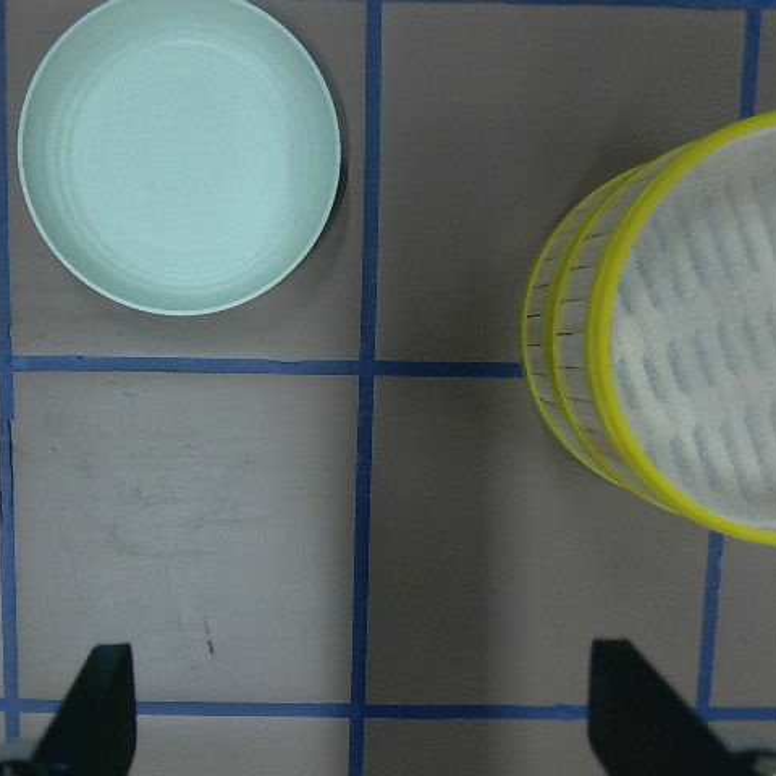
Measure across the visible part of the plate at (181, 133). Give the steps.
Actual size ≈ 20.1 cm
Opposite edges: (18, 157), (340, 157)
Size in the image = 340 - 18 = 322 px
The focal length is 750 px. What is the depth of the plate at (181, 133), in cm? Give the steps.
Depth = focal length × actual size / size in the image = 750 × 20.1 / 322 = 46.8 cm
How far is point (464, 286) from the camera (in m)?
0.496
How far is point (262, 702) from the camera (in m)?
0.522
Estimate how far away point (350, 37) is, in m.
0.482
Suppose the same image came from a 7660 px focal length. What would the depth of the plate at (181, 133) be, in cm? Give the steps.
Depth = focal length × actual size / size in the image = 7660 × 20.1 / 322 = 478.2 cm
